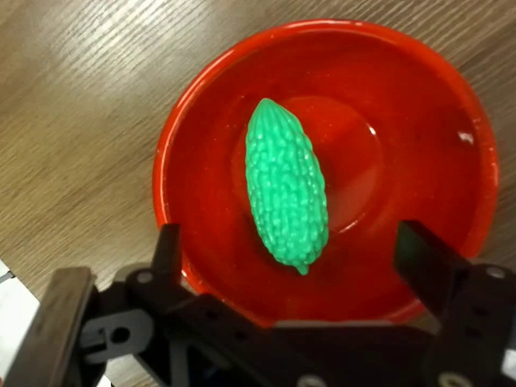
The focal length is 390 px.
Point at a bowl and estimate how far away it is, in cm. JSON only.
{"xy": [382, 102], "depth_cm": 21.3}
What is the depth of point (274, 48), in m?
0.183
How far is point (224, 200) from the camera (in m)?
0.243
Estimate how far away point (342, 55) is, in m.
0.190
